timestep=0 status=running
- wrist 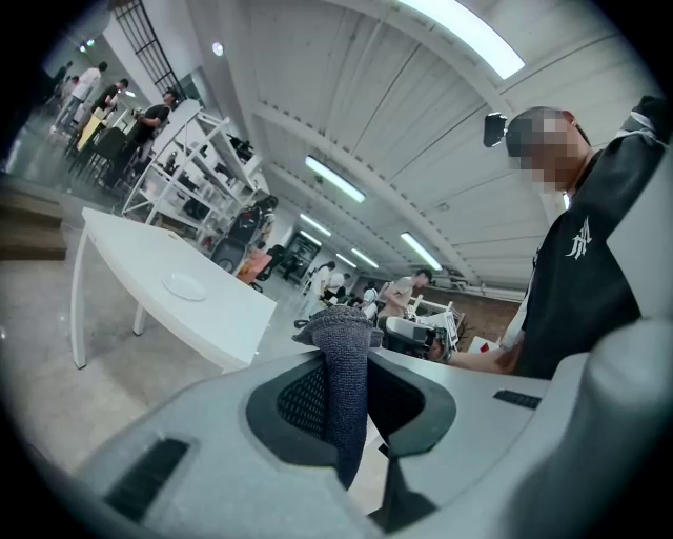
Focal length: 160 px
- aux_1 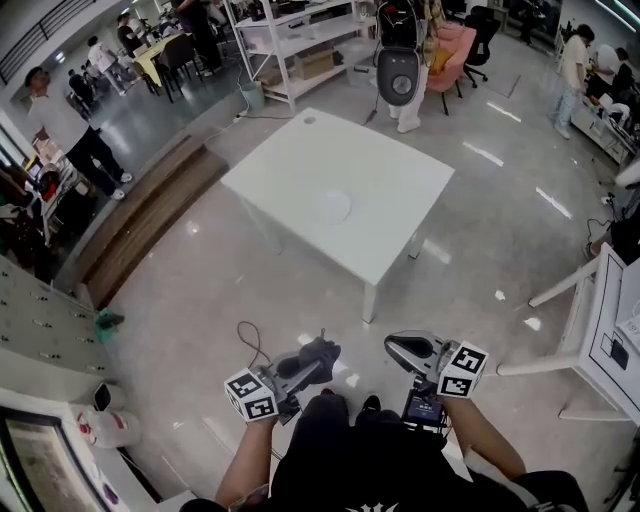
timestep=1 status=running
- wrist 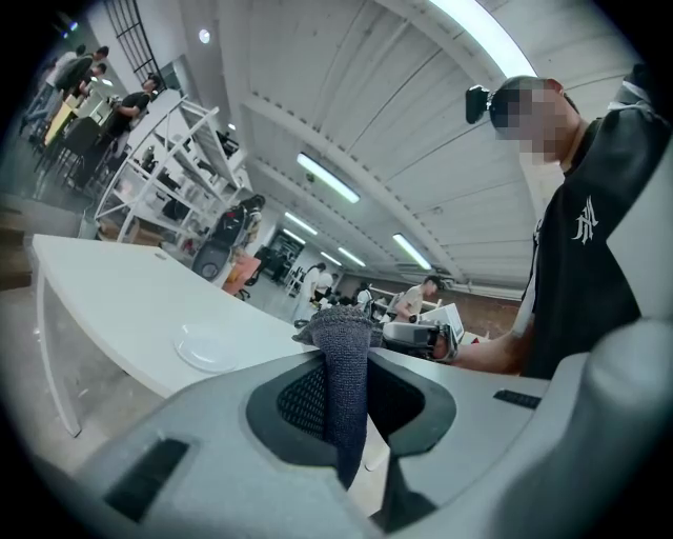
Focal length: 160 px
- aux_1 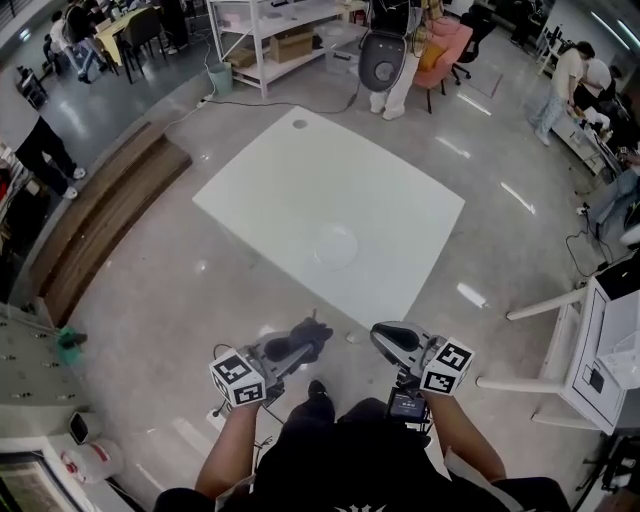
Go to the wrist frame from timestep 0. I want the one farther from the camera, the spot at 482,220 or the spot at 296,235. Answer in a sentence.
That would be the spot at 296,235.
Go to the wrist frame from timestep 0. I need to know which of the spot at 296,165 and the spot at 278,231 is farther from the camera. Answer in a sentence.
The spot at 278,231 lies farther out.
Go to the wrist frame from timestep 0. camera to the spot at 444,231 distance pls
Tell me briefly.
Around 2.7 metres.
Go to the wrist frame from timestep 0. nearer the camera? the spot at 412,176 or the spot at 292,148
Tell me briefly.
The spot at 412,176, I think.
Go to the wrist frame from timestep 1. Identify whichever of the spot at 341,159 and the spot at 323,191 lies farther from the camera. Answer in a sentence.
That would be the spot at 323,191.
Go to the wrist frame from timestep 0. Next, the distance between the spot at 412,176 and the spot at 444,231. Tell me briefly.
1.3 metres or so.
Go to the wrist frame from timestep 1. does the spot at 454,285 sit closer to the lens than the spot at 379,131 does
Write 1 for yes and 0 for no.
0
